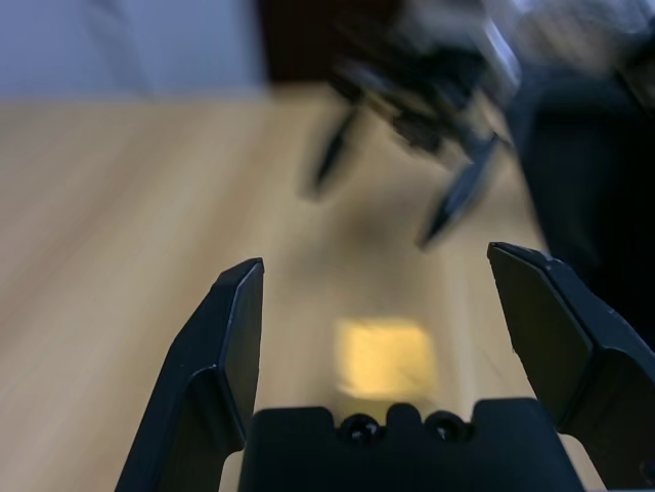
camera depth of the point at 55,138: 50.3 cm.
the point at 202,338 depth value: 8.4 cm.
point-to-point distance the point at 55,138–the point at 165,148: 14.1 cm.
the point at 61,219 camera depth: 40.4 cm.
more distant: the point at 434,132 or the point at 165,148: The point at 165,148.
the point at 83,86 depth value: 121.2 cm.
distance from camera to the point at 187,391: 7.4 cm.
straight-line distance the point at 202,338 to the point at 187,391: 1.3 cm.
